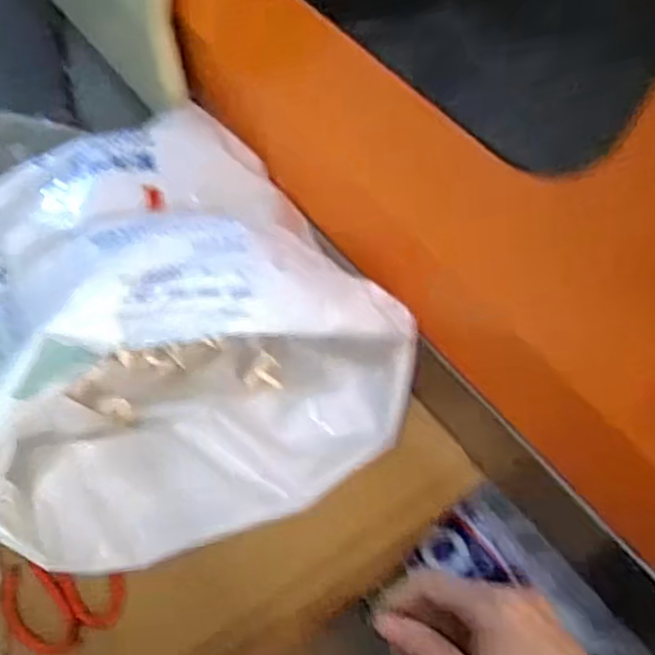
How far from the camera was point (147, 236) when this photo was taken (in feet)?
1.845

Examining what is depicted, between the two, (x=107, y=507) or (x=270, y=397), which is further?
(x=270, y=397)

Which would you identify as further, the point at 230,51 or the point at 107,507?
the point at 230,51

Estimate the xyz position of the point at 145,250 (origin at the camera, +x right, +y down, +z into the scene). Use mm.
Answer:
(-141, -60, 548)

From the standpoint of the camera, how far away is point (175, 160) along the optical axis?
27.59 inches

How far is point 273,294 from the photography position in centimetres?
56.8

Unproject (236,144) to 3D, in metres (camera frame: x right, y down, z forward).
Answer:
(-0.101, -0.194, 0.779)

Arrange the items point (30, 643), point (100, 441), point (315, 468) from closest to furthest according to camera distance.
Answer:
1. point (30, 643)
2. point (100, 441)
3. point (315, 468)

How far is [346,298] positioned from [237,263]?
0.313ft

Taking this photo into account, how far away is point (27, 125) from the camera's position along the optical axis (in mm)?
1322

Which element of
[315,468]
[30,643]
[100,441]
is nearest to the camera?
[30,643]

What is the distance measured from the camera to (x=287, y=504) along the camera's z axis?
71.3 cm

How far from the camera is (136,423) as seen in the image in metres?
0.689

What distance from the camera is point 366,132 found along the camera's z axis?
705 millimetres

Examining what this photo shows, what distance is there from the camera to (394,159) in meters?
0.697

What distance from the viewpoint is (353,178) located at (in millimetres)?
734

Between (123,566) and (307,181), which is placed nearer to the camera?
(123,566)

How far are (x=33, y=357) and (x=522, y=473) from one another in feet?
1.505

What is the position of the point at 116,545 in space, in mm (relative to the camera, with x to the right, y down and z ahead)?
(-184, 190, 606)

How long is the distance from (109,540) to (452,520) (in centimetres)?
74.7

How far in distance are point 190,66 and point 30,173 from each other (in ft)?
0.687

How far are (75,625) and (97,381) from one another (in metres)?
0.238

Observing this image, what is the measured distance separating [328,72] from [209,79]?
14.3cm
